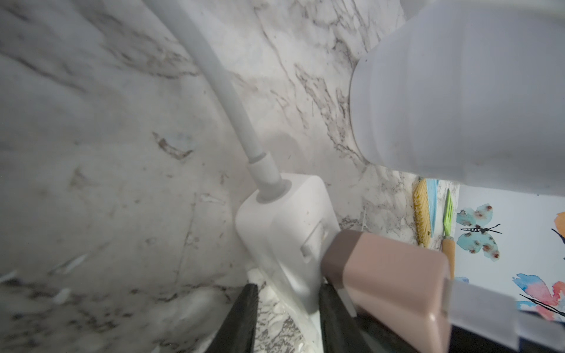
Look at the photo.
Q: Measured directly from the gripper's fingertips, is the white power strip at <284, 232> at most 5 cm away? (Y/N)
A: Y
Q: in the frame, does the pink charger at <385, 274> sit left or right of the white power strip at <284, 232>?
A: right
